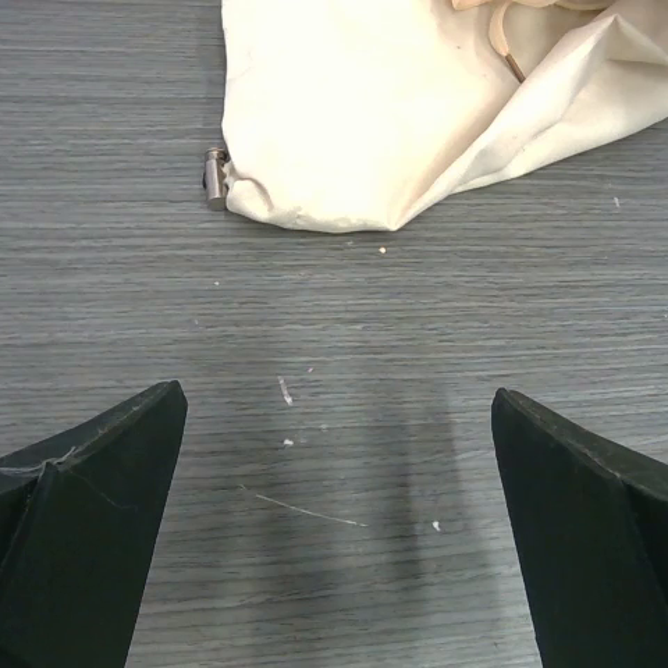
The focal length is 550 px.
[request] What is the remaining forward travel for the fingers to reach the small metal fitting at (215, 178)? Use centimeters. Round it. Just the number.
[reply] 9
[request] With a tolerance of 2 cm, is the gripper pointed at the small metal fitting at (215, 178)?
[reply] No.
